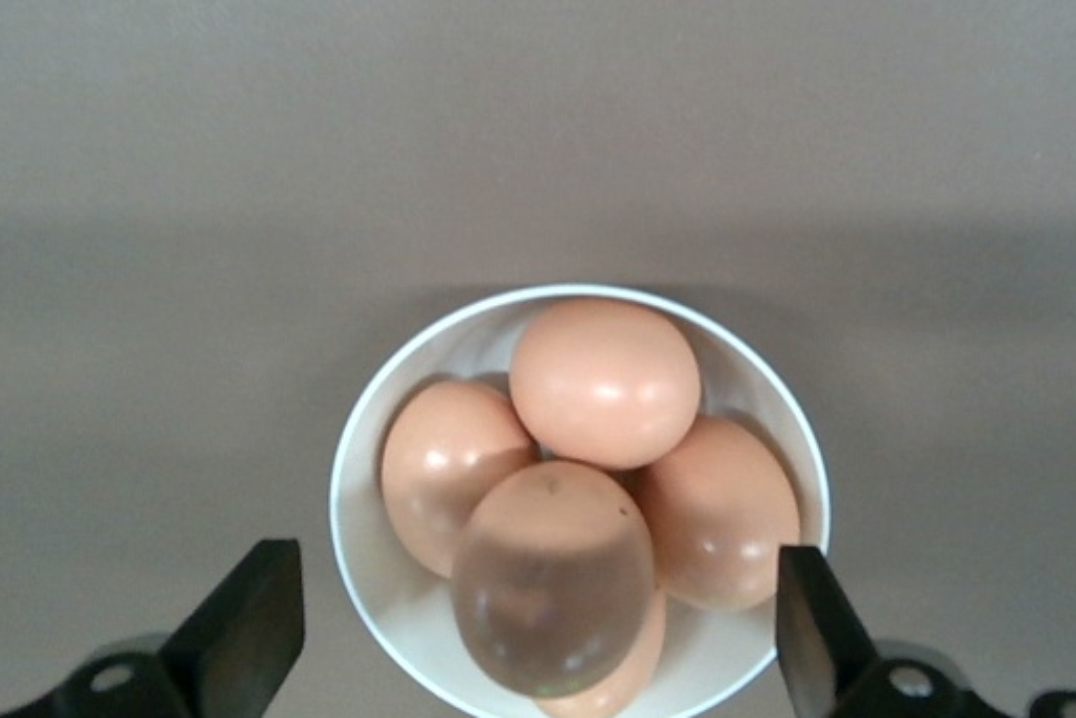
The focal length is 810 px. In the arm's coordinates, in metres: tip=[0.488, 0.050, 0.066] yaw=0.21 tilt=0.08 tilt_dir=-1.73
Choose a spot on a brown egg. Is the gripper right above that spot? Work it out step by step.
Brown egg: at (457, 440)
Going straight down, the gripper lands at: (546, 561)
Error right in the picture ≈ -0.024 m
Error up in the picture ≈ 0.013 m
Picture right, in the arm's axes = (cos(yaw), sin(yaw)) = (cos(0.21), sin(0.21)) = (0.978, 0.208)
Picture up, in the arm's axes = (-sin(yaw), cos(yaw)) = (-0.208, 0.978)
Move = error right × picture right + error up × picture up = -0.024 × (0.978, 0.208) + 0.013 × (-0.208, 0.978) = (-0.026, 0.008) m
Target = tip + move = (0.488, 0.050) + (-0.026, 0.008) = (0.462, 0.058) m
Distance to move = √((-0.026)² + 0.008²) = 0.027 m
Lined up (within 0.02 m)? 0.027 ≥ 0.02, so no
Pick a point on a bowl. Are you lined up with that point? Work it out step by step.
Bowl: at (716, 652)
Going straight down, the gripper lands at: (546, 561)
Error right in the picture ≈ 0.039 m
Error up in the picture ≈ -0.044 m
Picture right, in the arm's axes = (cos(yaw), sin(yaw)) = (cos(0.21), sin(0.21)) = (0.978, 0.208)
Picture up, in the arm's axes = (-sin(yaw), cos(yaw)) = (-0.208, 0.978)
Move = error right × picture right + error up × picture up = 0.039 × (0.978, 0.208) + (-0.044) × (-0.208, 0.978) = (0.047, -0.035) m
Target = tip + move = (0.488, 0.050) + (0.047, -0.035) = (0.535, 0.015) m
Distance to move = √(0.047² + (-0.035)²) = 0.059 m
Lined up (within 0.02 m)? 0.059 ≥ 0.02, so no
